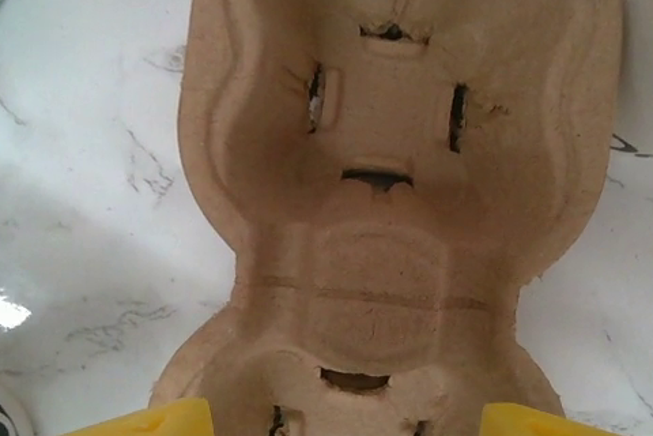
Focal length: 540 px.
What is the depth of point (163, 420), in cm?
8.1
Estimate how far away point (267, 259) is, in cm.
13.1
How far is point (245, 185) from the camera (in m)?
0.14
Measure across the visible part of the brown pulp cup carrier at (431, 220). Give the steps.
Actual size ≈ 9.3 cm
Opposite edges: (196, 198), (578, 234)
Size in the image = √((578 - 196)² + (234 - 198)²) = 384 px
